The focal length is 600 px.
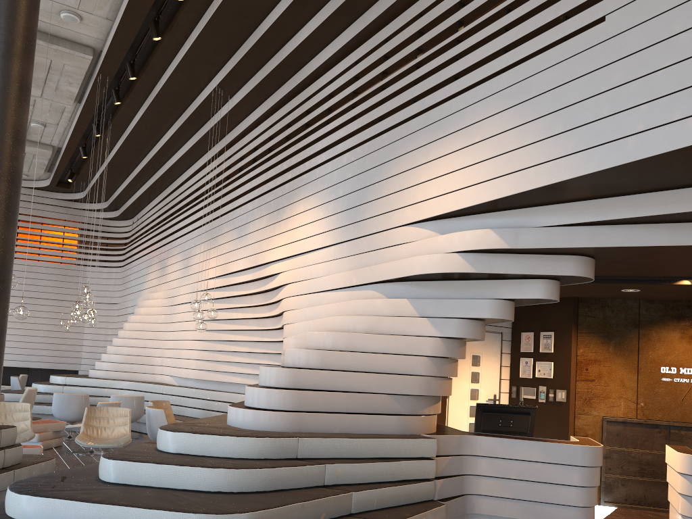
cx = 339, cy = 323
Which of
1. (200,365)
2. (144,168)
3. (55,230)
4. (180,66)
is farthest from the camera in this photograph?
(55,230)

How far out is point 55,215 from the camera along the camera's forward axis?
56.3 feet

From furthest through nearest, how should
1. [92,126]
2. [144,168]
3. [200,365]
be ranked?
[144,168] > [92,126] > [200,365]

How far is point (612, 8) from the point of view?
3995 mm

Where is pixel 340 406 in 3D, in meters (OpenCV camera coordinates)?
(0.01, 0.71, 5.14)

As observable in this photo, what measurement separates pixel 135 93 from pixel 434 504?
8.75 meters

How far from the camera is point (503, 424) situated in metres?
5.97

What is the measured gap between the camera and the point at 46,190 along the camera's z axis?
55.8ft

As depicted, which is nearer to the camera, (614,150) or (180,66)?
(614,150)

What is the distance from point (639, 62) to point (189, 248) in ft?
30.4

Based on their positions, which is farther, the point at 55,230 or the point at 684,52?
the point at 55,230

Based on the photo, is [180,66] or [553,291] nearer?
[553,291]

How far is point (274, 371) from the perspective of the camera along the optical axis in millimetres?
5191

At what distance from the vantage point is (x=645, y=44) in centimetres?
377

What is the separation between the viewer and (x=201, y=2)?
7.53 metres

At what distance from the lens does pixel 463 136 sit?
5.15 m

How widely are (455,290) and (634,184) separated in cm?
177

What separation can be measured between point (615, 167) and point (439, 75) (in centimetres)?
223

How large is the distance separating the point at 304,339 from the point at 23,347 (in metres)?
13.8

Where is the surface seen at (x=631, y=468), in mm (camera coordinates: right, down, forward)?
(3531, 1747, 7195)

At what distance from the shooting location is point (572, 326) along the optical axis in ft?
24.4

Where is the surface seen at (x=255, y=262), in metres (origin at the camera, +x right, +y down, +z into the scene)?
(-1.24, -0.91, 8.83)

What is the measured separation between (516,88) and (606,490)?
16.4ft
